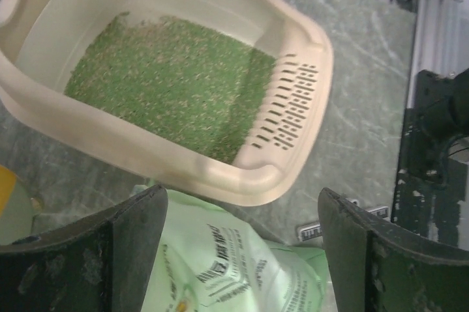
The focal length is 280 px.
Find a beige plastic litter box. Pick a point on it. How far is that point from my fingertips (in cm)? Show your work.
Where the fingertips would meet: pixel (242, 191), depth ~ 14.9 cm
Beige plastic litter box: pixel (38, 32), depth ~ 32.6 cm
Forward = object depth - fingertip depth = 32.6 - 14.9 = 17.7 cm
Right of the fingertips ~ -24.6 cm
Down from the fingertips ~ -16.4 cm
Straight-line distance = sqrt(forward**2 + right**2 + down**2) = sqrt(17.7**2 + (-24.6)**2 + (-16.4)**2) = 34.5 cm
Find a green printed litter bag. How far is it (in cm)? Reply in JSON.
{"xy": [226, 271], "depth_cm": 21.0}
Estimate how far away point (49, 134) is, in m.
0.296
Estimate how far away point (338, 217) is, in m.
0.113
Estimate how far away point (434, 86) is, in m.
0.496
